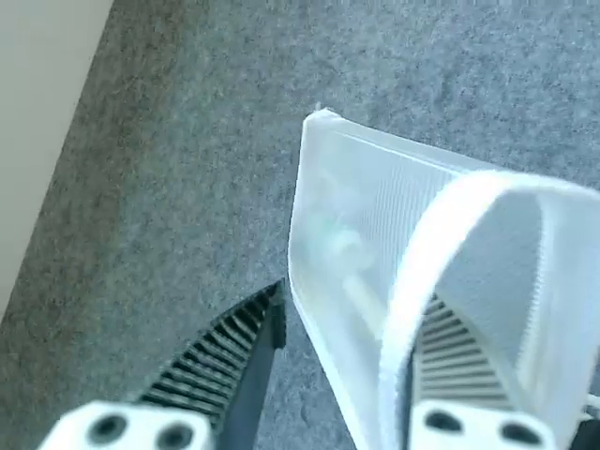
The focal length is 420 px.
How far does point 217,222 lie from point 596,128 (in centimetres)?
27.0

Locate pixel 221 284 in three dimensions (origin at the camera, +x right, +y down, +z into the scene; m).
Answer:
(-0.064, 0.047, 0.343)

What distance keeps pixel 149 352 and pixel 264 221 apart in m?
0.154

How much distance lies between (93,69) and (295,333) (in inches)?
13.40

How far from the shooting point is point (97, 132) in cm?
42.9

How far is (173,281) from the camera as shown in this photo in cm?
36.4

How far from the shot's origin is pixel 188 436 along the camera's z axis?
0.073m

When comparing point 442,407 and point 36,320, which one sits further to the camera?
point 36,320

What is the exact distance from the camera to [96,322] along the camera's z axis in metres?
0.396

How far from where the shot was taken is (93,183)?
422mm

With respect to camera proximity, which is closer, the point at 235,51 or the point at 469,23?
the point at 469,23

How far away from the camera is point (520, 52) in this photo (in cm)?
27.0

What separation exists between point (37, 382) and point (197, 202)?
250 millimetres

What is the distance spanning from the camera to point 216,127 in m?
0.367

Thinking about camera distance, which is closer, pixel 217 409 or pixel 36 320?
pixel 217 409

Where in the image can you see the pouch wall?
(342, 216)

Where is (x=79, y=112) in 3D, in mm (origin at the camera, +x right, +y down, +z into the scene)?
(-229, -118, 441)

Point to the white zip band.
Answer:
[441,226]

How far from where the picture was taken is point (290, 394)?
0.305 metres
